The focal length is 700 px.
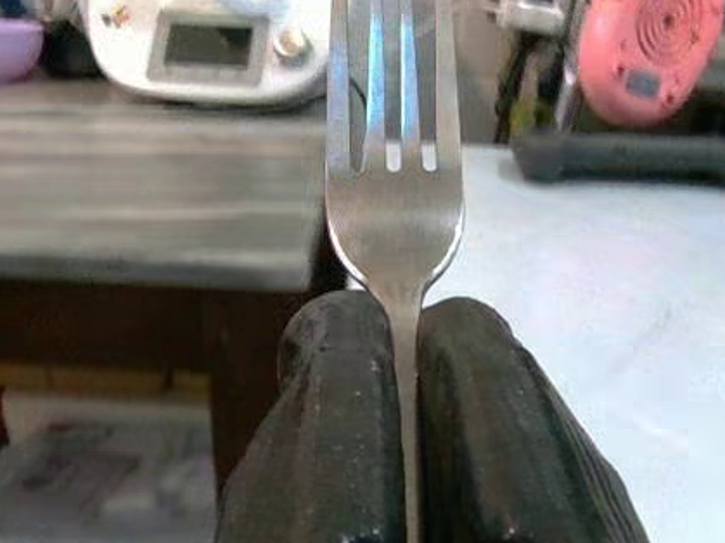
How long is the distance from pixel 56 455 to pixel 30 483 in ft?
0.170

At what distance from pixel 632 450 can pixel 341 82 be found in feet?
0.582

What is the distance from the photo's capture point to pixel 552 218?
1.612ft

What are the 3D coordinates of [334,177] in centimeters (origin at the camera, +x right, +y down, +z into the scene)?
(-0.5, -1.6, 12.4)

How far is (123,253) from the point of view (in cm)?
39.3

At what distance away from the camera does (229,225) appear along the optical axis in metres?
0.436

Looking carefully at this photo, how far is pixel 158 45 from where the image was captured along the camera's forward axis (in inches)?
29.56

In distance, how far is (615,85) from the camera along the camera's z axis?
23.99 inches

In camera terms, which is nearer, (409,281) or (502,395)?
(502,395)

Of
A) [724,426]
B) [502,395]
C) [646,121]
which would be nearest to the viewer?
[502,395]

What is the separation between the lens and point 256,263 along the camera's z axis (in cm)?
39.2

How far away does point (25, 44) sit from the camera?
0.859m

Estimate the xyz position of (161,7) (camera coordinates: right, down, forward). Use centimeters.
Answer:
(-21.5, -28.2, 76.2)

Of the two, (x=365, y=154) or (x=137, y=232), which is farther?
(x=137, y=232)

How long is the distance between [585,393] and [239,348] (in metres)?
0.218

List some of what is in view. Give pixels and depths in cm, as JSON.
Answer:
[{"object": "fork", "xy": [393, 161], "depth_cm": 12.4}]

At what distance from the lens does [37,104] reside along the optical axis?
2.498 ft
